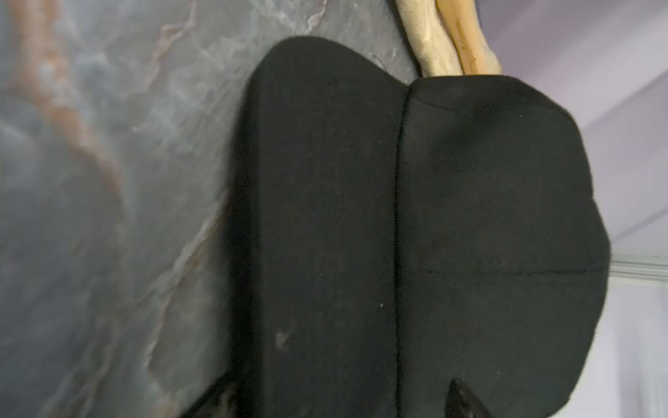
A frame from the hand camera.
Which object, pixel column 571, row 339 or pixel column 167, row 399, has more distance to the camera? pixel column 571, row 339
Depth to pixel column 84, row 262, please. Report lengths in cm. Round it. 7 centimeters
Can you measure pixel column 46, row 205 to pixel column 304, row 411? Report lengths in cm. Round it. 7 centimeters
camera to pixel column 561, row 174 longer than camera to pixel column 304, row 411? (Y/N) Y
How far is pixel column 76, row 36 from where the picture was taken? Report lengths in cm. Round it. 7 centimeters
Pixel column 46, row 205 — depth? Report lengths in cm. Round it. 6 centimeters
